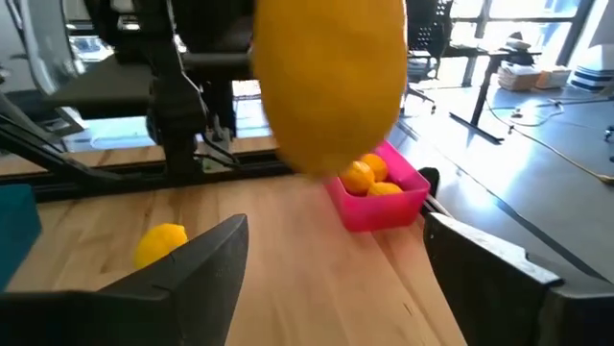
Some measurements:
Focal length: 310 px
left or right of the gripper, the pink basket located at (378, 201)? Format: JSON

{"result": "right"}

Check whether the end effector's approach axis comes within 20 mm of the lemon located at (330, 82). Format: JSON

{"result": false}

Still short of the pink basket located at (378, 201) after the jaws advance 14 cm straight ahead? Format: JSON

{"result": true}

